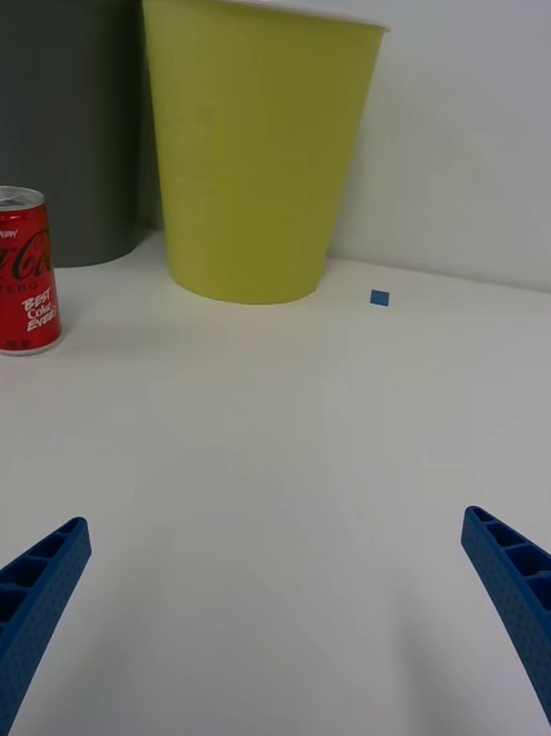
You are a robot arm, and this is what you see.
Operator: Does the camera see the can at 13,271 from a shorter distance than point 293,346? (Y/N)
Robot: Y.
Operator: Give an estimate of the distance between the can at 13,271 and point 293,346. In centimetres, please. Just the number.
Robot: 20.7
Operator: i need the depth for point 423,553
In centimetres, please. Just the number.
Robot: 24.4
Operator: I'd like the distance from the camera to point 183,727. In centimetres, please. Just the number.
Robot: 16.8
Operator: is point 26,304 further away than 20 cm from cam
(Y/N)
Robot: Y.
